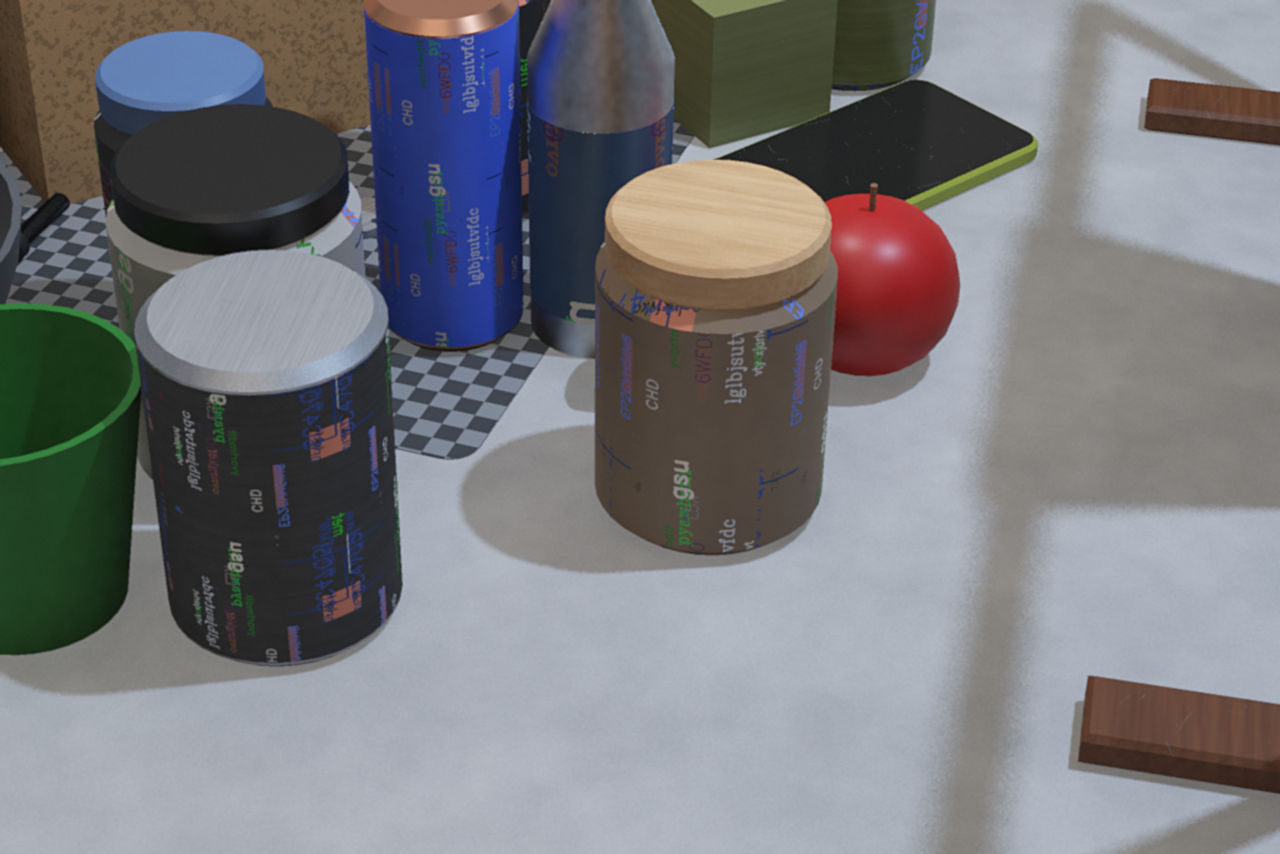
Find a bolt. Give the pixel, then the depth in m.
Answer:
(41, 221), 0.945 m

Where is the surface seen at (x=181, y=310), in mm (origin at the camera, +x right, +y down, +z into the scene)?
(-134, -34, 709)

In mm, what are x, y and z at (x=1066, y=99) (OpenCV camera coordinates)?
(186, -143, 1058)

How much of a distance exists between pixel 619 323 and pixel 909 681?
5.61 inches

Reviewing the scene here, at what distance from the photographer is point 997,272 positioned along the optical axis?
94.1 cm

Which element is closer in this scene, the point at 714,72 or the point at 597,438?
the point at 597,438

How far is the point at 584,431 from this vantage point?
851 millimetres

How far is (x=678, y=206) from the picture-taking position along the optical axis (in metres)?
0.76

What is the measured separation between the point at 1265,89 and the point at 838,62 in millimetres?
191

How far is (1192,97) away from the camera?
1.03m

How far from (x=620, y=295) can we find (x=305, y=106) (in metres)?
0.30

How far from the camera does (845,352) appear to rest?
853 millimetres

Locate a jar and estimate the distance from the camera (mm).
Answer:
(713, 356), 742 mm

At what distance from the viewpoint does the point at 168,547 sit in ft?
2.42

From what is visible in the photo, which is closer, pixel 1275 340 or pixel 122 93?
pixel 122 93

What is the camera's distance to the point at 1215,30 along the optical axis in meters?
1.11

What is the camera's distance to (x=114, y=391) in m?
0.76

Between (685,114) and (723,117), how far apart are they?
22 mm

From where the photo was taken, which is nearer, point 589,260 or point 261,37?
point 589,260
